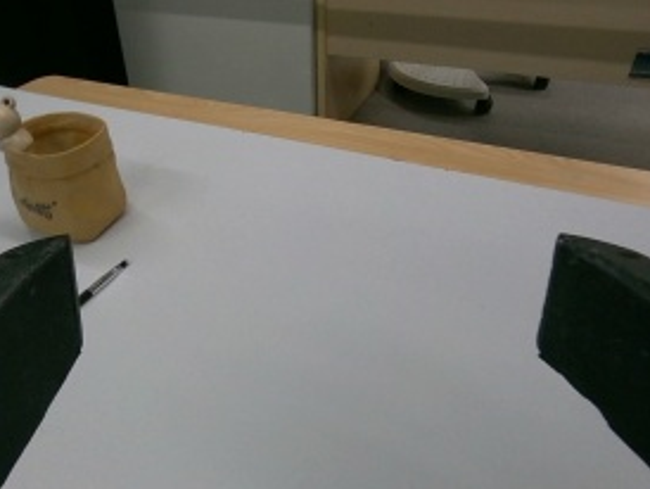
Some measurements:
the tan sack-shaped holder width	8.0 centimetres
the tan sack-shaped holder @ (62, 174) → the thin black brush @ (103, 283) length	8.0 centimetres
